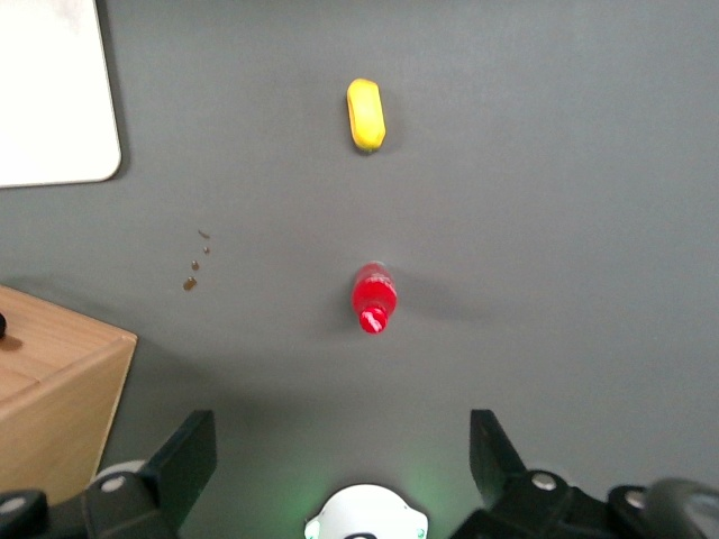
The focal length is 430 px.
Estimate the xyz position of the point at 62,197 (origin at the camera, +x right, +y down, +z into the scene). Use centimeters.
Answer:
(-41.5, -10.0, 58.7)

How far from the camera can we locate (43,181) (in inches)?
22.88

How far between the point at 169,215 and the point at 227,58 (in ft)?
0.723

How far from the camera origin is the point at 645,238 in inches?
23.39

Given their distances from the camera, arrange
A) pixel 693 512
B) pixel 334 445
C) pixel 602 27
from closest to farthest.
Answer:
1. pixel 693 512
2. pixel 602 27
3. pixel 334 445

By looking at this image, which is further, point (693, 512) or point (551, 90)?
point (551, 90)

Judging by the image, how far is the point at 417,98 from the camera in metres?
0.561

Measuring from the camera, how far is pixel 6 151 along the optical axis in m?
0.574

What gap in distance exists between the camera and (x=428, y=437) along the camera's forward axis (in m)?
0.652

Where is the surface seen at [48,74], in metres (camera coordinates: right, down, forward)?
(-0.409, -0.253, 0.556)

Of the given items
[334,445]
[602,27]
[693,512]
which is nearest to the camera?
[693,512]

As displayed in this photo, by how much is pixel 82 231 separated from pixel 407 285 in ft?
1.503

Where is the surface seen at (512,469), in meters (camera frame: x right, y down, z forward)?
(0.036, 0.049, 0.105)

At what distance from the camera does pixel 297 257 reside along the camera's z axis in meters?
0.601

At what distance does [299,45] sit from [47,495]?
638 millimetres

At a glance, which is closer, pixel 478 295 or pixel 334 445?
pixel 478 295

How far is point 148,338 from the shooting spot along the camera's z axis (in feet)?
2.051

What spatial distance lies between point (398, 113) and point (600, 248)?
33.4 cm

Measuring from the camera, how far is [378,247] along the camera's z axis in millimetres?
598

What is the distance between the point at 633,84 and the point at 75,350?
2.564ft

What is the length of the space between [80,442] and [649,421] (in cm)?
80.4

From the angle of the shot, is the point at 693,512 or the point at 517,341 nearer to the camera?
the point at 693,512

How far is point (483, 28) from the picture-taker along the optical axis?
21.45 inches
